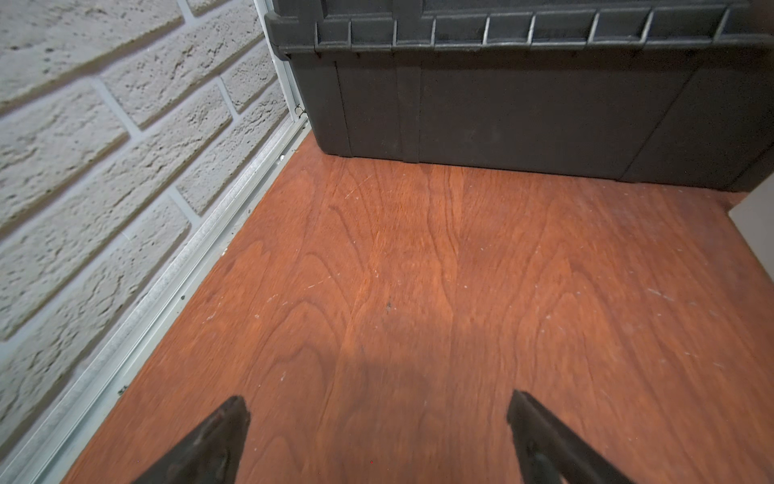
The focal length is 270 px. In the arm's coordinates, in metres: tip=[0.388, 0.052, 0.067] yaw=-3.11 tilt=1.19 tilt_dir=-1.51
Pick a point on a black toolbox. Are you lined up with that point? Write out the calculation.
Black toolbox: pixel (630, 91)
Spot straight below the gripper: (393, 431)
Error right in the image ≈ 0.159 m
Error up in the image ≈ 0.154 m
Image right, in the arm's axes = (cos(yaw), sin(yaw)) = (cos(-3.11), sin(-3.11)) = (-1.000, -0.032)
Image up, in the arm's axes = (-sin(yaw), cos(yaw)) = (0.032, -1.000)
Move = error right × image right + error up × image up = 0.159 × (-1.000, -0.032) + 0.154 × (0.032, -1.000) = (-0.154, -0.159) m
Target = tip + move = (0.388, 0.052) + (-0.154, -0.159) = (0.234, -0.107) m
Length of the move = √((-0.154)² + (-0.159)²) = 0.221 m
Lined up (within 0.02 m)? 0.221 ≥ 0.02, so no
